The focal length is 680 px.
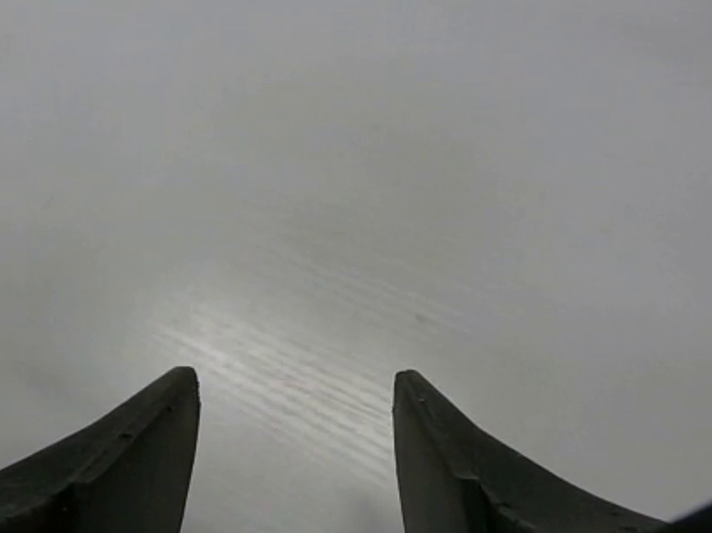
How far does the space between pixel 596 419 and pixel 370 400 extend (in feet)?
0.25

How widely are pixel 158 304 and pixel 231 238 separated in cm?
4.1

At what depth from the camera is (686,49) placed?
10.72 inches

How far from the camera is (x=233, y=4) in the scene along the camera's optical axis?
331 millimetres

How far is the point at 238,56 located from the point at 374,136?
0.08m

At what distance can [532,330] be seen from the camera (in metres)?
0.24

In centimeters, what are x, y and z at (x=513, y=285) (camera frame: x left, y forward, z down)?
(-5.7, 25.2, 0.7)

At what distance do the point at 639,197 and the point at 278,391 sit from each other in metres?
0.15

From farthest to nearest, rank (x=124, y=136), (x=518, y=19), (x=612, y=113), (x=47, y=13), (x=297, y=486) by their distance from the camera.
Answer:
(x=47, y=13) > (x=124, y=136) > (x=518, y=19) > (x=612, y=113) > (x=297, y=486)

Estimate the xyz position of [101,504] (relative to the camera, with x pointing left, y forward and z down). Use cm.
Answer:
(3.2, 8.3, 3.0)

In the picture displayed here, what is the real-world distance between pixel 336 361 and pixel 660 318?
0.376ft

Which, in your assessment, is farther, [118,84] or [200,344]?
[118,84]

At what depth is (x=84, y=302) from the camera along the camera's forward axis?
28.9cm

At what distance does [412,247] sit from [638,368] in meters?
0.09

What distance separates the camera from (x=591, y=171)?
0.860ft

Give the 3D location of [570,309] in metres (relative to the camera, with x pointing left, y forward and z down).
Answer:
(-0.075, 0.244, 0.016)

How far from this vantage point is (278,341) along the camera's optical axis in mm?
263

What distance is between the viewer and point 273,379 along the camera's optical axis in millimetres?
258

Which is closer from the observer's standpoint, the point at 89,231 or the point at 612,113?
the point at 612,113

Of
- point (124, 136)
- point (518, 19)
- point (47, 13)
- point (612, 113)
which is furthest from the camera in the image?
point (47, 13)

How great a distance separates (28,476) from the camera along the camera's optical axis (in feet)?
0.27

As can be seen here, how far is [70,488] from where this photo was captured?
0.08 meters

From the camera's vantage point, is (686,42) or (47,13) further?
(47,13)
